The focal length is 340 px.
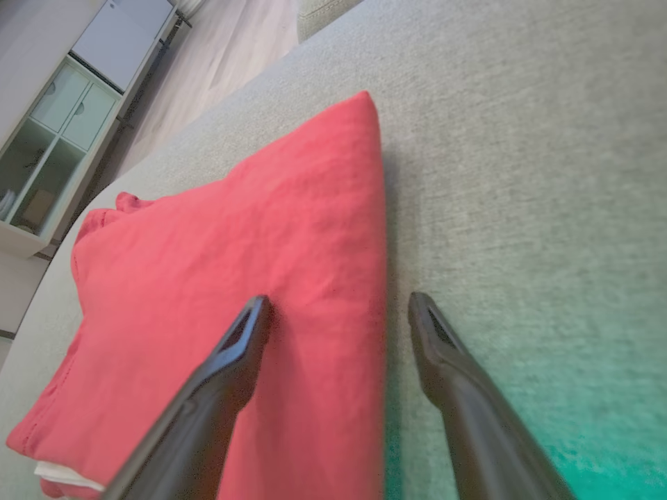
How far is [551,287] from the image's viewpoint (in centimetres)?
8.3

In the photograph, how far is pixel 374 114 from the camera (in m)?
0.119

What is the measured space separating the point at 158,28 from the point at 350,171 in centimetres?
292.4

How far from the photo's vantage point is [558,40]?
0.377ft

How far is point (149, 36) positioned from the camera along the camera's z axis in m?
2.285

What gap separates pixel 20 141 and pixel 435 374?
2344 mm

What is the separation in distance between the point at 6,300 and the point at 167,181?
83.33 inches

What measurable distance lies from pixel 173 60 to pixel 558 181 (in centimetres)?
292.6

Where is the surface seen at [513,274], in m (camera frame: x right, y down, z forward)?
(0.047, 0.006, 0.089)

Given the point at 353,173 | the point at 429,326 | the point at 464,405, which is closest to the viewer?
the point at 464,405

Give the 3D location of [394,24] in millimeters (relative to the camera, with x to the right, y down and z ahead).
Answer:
(32, -118, 187)

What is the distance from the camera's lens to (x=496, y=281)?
0.090 metres

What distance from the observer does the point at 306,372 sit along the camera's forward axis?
9.0 cm

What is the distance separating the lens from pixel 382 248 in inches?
4.05

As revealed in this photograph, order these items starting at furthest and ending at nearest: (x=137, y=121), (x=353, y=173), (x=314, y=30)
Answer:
(x=137, y=121)
(x=314, y=30)
(x=353, y=173)

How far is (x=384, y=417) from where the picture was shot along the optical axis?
0.301ft

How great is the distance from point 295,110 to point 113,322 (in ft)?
0.476

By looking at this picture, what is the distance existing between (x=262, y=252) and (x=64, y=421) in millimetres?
139

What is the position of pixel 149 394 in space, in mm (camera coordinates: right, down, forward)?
(-69, 54, 123)

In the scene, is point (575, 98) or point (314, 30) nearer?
point (575, 98)

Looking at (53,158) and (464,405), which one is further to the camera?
(53,158)

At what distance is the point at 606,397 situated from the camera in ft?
0.222

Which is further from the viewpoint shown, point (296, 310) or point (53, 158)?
point (53, 158)
